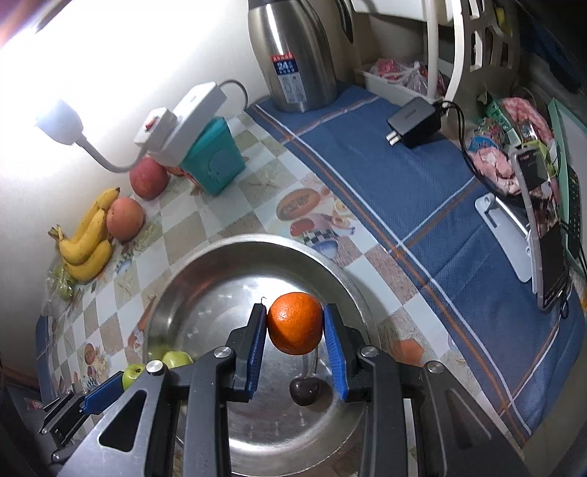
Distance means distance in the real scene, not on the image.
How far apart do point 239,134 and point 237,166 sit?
108 mm

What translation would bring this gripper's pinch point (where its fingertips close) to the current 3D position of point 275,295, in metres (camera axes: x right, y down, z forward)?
(-0.017, 0.005, 0.084)

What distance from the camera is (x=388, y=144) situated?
26.0 cm

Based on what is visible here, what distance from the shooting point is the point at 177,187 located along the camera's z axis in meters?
0.335

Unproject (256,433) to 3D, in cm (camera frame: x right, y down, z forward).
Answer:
(-3.4, 17.1, 16.0)

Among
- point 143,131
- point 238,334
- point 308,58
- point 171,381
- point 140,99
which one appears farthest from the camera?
point 140,99

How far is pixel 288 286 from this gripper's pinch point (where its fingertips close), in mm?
83

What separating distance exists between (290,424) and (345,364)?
0.144 m

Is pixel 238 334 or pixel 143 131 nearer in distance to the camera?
pixel 238 334

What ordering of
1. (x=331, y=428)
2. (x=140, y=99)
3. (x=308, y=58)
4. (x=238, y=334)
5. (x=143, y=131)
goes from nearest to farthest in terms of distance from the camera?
(x=238, y=334) < (x=331, y=428) < (x=143, y=131) < (x=308, y=58) < (x=140, y=99)

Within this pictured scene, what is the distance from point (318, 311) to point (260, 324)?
0.103ft

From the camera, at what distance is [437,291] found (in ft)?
0.568

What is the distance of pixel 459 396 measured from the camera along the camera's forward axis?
4.7 centimetres

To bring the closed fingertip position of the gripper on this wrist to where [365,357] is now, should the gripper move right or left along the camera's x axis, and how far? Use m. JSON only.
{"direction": "right", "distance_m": 0.026}

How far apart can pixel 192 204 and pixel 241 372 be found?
0.945ft

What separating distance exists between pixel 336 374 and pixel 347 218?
17.6 cm

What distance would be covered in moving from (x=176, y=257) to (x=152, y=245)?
0.064 meters

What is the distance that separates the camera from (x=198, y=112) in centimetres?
20.3

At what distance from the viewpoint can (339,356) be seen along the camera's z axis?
0.077 m

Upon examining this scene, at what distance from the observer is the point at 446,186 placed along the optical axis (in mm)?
213

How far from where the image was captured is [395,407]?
49 millimetres

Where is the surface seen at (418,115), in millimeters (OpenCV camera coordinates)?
(157, -170, 210)

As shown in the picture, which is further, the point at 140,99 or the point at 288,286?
the point at 140,99

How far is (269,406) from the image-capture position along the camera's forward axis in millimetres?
170

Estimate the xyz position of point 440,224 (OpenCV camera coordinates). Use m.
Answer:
(0.155, -0.029, 0.198)

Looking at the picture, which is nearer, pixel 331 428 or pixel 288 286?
pixel 331 428

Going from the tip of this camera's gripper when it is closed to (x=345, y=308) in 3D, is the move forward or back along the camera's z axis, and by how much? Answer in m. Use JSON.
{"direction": "forward", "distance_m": 0.043}
